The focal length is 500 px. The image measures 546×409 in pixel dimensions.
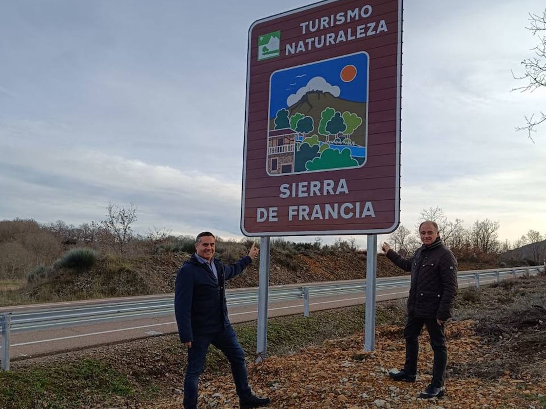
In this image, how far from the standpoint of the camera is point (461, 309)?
11.7 m

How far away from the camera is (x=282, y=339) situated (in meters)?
10.6

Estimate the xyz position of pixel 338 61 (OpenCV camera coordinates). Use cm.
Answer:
(94, -206, 711)

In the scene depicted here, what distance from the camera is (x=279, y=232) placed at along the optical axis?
7.25 meters

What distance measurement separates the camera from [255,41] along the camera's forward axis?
8.07m

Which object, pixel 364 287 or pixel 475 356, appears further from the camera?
pixel 364 287

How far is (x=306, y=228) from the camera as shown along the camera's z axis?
23.0ft

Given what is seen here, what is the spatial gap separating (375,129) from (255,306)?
9449 millimetres

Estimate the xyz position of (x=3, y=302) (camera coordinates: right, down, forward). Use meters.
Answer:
(-8.85, 3.21, 16.43)

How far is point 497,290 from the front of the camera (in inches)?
631

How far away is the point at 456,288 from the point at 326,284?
1958cm

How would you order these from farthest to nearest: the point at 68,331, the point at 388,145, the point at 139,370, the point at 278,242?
the point at 278,242 → the point at 68,331 → the point at 139,370 → the point at 388,145

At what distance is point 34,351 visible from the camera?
26.3ft

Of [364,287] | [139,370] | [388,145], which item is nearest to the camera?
[388,145]

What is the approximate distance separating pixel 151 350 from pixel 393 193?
16.0 ft

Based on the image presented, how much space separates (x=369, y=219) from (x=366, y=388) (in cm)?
223

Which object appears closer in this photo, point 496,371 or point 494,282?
point 496,371

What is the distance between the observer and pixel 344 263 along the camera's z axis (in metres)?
33.4

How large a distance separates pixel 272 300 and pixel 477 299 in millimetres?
5678

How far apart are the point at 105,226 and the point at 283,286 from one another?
1314 centimetres

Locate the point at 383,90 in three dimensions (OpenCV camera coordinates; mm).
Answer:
(1475, -1520, 6616)

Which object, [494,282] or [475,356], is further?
[494,282]

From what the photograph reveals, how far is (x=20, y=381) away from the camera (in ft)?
21.0
